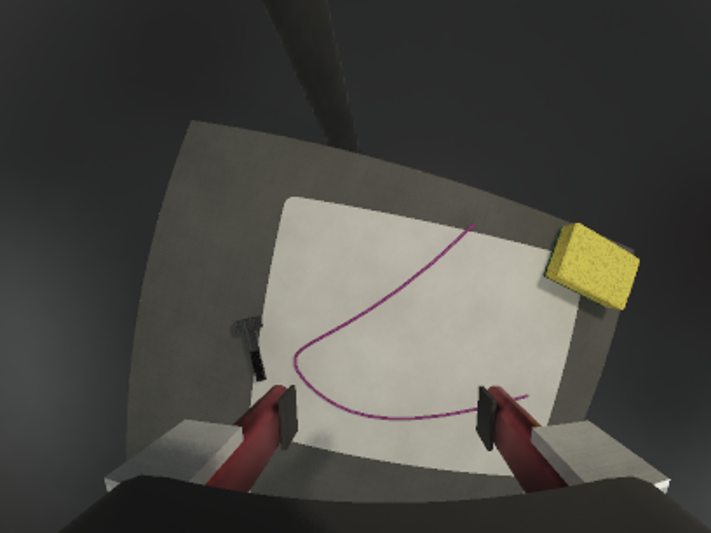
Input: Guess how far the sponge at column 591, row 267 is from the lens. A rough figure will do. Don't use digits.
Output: three hundred seven millimetres
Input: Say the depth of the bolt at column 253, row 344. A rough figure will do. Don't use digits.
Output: three hundred fifty-five millimetres
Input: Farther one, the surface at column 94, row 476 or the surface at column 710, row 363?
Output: the surface at column 94, row 476
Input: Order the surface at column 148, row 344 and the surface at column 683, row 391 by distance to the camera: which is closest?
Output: the surface at column 148, row 344
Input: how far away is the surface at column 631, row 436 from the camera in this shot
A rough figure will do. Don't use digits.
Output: one thousand ninety-six millimetres
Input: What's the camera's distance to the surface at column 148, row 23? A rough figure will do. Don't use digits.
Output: one thousand three hundred twenty-seven millimetres
